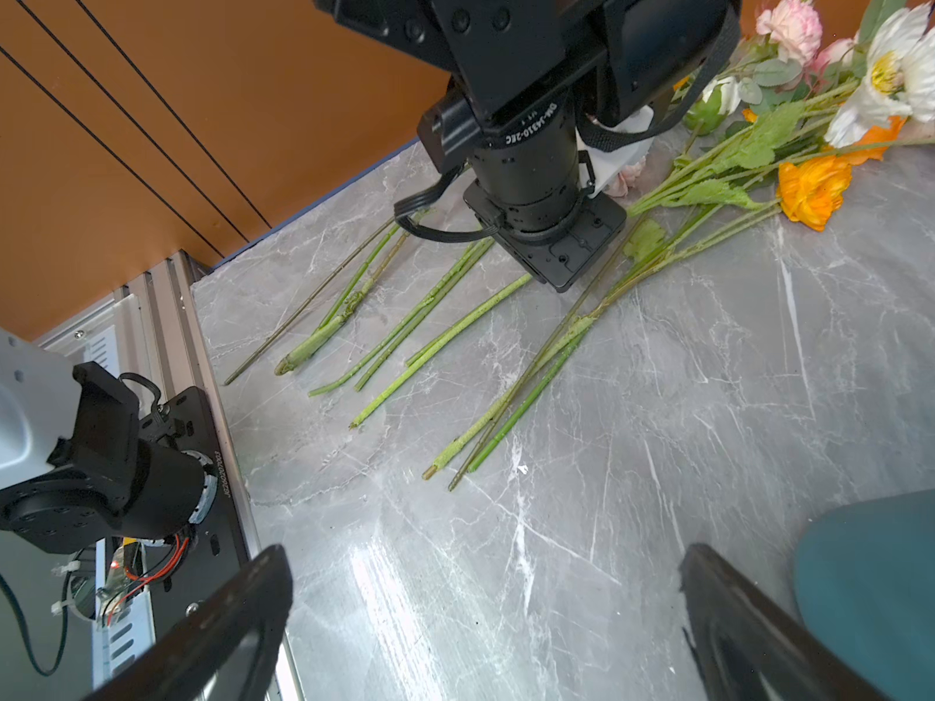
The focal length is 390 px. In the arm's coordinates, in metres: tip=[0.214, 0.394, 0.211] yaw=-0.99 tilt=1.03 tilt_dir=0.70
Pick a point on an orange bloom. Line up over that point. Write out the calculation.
Orange bloom: at (817, 181)
Where the gripper would land: (541, 584)
Gap right in the image ≈ 0.246 m
Gap up in the image ≈ 0.261 m
Image right, in the arm's axes = (cos(yaw), sin(yaw)) = (cos(-0.99), sin(-0.99)) = (0.549, -0.836)
Image up, in the arm's axes = (-sin(yaw), cos(yaw)) = (0.836, 0.549)
Move = gap right × image right + gap up × image up = 0.246 × (0.549, -0.836) + 0.261 × (0.836, 0.549) = (0.353, -0.062) m
Goal = tip + move = (0.214, 0.394) + (0.353, -0.062) = (0.567, 0.332) m
Distance to move = √(0.353² + (-0.062)²) = 0.358 m
Lined up to begin with (within 0.02 m)? 0.358 ≥ 0.02, so no
